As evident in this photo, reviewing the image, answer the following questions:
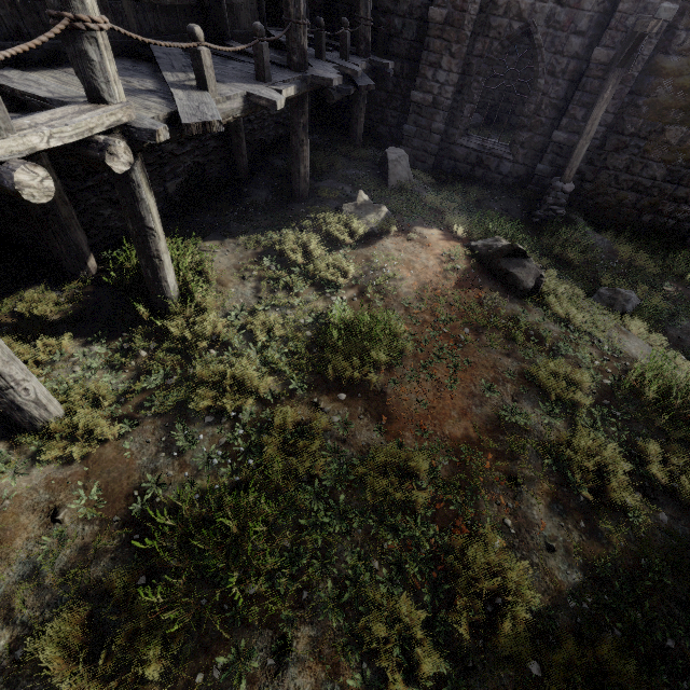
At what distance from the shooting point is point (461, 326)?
20.5 ft

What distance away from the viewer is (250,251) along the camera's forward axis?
7.38 m

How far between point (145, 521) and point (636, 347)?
338 inches

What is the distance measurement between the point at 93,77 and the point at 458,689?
281 inches

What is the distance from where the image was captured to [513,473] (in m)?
4.55

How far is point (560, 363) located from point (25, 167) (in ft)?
23.1

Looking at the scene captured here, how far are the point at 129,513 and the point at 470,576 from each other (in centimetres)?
385

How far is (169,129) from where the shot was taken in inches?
176

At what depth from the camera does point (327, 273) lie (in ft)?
22.2

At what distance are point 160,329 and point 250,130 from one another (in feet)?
23.2

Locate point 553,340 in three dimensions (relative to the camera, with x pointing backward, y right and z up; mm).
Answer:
(-6180, 3737, 87)

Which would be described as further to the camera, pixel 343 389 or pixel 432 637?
pixel 343 389

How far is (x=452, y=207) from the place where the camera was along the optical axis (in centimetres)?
923

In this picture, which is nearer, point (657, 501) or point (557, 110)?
point (657, 501)

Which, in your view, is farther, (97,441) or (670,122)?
(670,122)

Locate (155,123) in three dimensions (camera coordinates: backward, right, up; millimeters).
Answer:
(-4090, -2243, 2626)

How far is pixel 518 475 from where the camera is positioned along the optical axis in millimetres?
4496

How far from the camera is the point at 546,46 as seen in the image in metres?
9.88

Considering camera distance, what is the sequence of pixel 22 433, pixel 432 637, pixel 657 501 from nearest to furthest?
1. pixel 432 637
2. pixel 22 433
3. pixel 657 501

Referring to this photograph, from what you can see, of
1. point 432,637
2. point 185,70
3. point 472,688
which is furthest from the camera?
point 185,70

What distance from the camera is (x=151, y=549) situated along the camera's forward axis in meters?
3.74

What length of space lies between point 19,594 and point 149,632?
1284 millimetres

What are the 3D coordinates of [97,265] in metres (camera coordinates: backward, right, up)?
(-6.62, -4.75, 1.52)
